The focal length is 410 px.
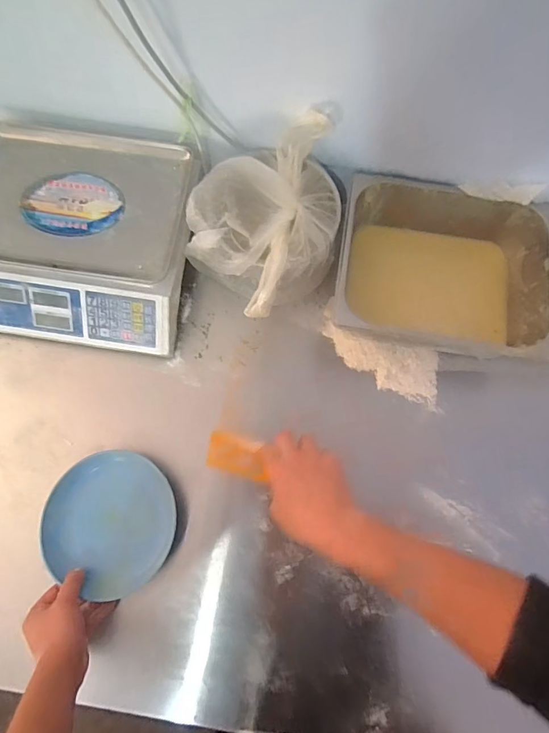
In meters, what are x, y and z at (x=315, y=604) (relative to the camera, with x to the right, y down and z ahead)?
(0.059, 0.342, 0.591)

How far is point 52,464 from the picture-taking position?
2.092ft

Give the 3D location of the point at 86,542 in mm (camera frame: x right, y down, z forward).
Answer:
(-266, 248, 581)

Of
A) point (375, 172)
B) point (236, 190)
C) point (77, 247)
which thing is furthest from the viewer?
point (375, 172)

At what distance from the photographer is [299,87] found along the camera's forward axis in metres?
0.657

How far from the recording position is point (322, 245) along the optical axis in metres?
0.588

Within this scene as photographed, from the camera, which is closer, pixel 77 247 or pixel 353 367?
pixel 77 247

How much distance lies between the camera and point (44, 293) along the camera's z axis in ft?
2.038

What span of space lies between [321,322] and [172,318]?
244mm

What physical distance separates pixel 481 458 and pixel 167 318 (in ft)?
1.751

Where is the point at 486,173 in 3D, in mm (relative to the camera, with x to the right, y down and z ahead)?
(318, -289, 618)

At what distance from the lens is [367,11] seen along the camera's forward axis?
0.549 meters

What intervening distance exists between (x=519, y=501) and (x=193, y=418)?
52.3cm

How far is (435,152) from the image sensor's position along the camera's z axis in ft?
2.064

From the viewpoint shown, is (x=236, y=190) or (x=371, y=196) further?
(x=371, y=196)

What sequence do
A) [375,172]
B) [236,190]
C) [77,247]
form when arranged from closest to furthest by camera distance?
[236,190] → [77,247] → [375,172]

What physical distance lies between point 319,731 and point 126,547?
0.359 metres

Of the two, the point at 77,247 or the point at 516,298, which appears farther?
the point at 516,298

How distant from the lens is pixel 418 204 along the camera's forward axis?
2.217ft

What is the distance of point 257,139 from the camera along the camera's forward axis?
728mm

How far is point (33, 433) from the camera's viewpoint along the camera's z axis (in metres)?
0.648

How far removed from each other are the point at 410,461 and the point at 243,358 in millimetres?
312

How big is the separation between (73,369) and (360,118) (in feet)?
1.963
